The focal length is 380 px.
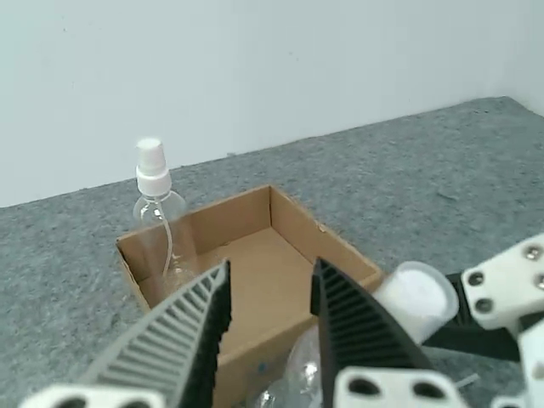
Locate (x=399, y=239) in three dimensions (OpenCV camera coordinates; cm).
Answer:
(13.4, 3.4, 40.1)

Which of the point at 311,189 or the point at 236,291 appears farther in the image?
the point at 311,189

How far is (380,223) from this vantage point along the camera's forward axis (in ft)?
1.39

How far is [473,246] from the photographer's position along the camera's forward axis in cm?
39.0

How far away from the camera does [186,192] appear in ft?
1.56

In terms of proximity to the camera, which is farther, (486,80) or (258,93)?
(486,80)

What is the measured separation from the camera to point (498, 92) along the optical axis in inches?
28.87

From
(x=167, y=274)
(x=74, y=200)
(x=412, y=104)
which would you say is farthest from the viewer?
(x=412, y=104)

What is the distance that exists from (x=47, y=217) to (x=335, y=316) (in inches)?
16.93

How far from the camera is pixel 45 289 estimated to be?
0.34m

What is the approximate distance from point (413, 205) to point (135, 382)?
423mm

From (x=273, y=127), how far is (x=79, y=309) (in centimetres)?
35.5

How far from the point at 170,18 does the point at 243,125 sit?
0.16 metres

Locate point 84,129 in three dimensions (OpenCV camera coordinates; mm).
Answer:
(-216, -90, 447)

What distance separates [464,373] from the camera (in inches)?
10.93

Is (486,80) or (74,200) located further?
(486,80)

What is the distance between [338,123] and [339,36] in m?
0.13

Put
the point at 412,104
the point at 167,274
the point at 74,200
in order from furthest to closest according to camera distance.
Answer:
the point at 412,104 → the point at 74,200 → the point at 167,274

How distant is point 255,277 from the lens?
35.4 cm

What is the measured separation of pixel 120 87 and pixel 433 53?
48.6 centimetres

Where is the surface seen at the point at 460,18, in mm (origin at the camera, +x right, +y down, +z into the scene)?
(302, -300, 611)

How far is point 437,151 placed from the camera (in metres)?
0.56

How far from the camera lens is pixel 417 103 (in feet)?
2.20
